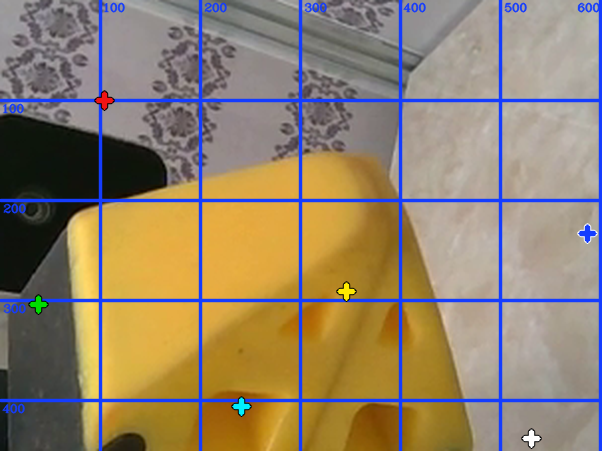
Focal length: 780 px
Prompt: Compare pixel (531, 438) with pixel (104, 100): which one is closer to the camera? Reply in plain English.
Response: Pixel (531, 438) is in front.

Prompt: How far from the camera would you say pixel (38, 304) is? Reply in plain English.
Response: Approximately 10.4 cm.

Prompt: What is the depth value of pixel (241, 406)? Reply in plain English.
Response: I'd estimate 8.7 cm.

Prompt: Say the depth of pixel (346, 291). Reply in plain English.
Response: Roughly 8.3 cm from the viewpoint.

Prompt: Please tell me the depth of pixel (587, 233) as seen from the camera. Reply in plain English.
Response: It's roughly 40.5 cm from the lens.

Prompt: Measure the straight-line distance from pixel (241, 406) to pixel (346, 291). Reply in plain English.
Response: Somewhere around 1.8 cm.

